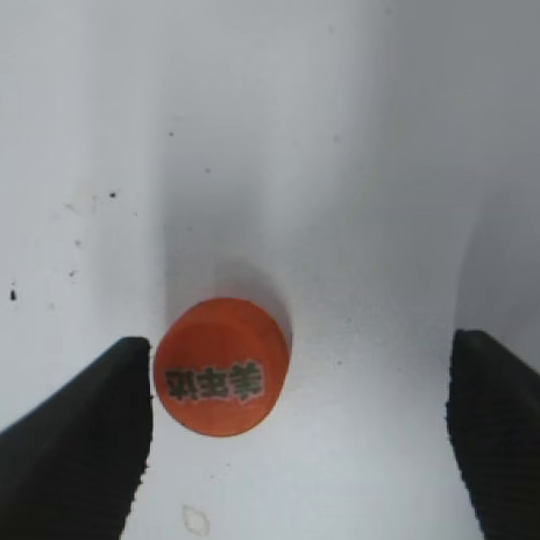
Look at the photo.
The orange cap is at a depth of 12.1cm.
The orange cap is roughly 2.8cm across.
